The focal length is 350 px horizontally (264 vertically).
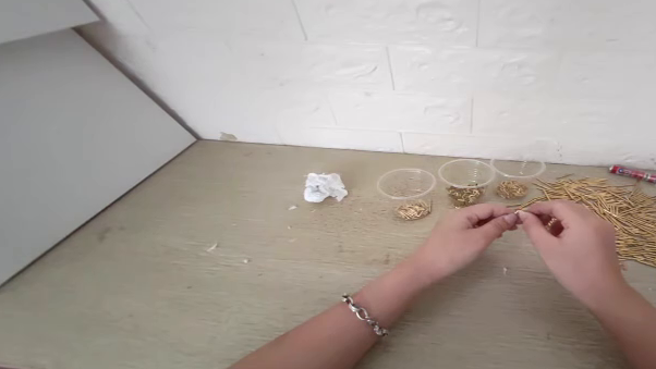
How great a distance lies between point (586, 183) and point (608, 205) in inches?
2.34

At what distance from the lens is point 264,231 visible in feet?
1.531

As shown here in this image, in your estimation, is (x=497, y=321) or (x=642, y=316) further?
(x=497, y=321)

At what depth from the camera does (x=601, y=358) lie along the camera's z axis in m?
0.226

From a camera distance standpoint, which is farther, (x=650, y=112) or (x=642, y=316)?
(x=650, y=112)

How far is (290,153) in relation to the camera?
2.008 ft

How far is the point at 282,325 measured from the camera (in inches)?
13.84

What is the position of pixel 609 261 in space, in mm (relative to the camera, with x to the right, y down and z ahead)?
(210, 80, 211)

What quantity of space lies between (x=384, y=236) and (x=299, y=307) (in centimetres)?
12.4

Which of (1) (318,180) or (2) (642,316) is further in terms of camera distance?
(1) (318,180)

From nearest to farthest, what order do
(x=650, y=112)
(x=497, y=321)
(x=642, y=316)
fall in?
(x=642, y=316), (x=497, y=321), (x=650, y=112)

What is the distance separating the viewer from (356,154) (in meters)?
0.563

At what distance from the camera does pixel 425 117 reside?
474mm

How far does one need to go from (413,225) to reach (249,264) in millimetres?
185

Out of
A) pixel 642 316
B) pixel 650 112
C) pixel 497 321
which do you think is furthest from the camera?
pixel 650 112

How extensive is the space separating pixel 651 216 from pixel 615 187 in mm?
74

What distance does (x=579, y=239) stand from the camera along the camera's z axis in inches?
8.74

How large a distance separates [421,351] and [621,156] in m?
0.426

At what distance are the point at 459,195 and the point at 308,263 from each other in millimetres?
199

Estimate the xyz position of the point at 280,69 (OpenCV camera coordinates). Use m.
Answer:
(-0.054, -0.196, 0.504)

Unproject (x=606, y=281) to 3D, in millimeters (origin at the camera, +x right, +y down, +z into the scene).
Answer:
(201, 97, 206)

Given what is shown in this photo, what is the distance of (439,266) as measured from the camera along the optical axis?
0.274 m

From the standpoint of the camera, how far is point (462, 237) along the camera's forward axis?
28.0 centimetres
